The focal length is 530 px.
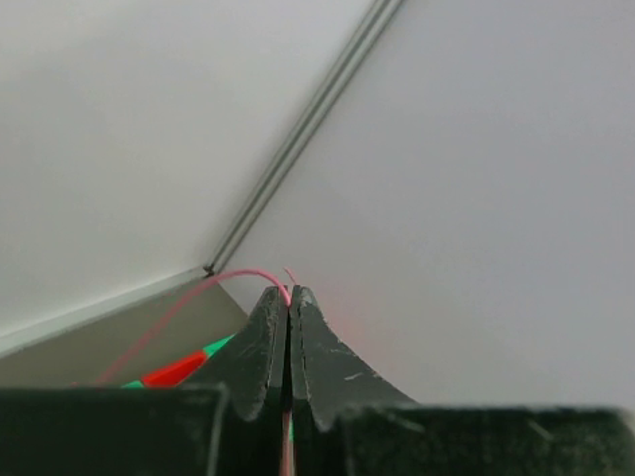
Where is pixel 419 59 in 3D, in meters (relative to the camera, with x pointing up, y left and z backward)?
(0.275, -0.156, -0.817)

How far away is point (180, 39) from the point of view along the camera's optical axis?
0.563m

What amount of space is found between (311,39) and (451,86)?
0.222 metres

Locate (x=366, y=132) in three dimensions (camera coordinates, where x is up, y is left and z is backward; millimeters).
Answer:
(176, -81, -883)

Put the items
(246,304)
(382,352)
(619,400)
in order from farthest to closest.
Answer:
(246,304), (382,352), (619,400)

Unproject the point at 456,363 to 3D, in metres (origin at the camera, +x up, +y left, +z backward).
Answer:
(-0.206, -0.227, -0.879)

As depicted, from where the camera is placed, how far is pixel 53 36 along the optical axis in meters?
0.443

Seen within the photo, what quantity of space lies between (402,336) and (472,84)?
42.8cm

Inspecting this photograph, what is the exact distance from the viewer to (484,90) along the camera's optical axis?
2.549 ft

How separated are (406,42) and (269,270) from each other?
490 millimetres

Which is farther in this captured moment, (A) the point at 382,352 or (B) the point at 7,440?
(A) the point at 382,352

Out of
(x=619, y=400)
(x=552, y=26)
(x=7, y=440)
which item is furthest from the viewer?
(x=619, y=400)

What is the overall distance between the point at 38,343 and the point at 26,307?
58 millimetres

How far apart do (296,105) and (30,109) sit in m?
0.477

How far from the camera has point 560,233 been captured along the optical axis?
761mm

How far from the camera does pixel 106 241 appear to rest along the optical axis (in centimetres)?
74.1

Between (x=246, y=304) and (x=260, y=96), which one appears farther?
(x=246, y=304)

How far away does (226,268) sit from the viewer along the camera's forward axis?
3.595 feet

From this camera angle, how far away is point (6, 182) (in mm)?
520

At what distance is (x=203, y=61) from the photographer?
0.619 meters

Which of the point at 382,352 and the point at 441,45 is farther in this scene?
the point at 382,352

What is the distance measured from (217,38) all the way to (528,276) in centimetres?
55.1

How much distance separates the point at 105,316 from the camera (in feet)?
2.726
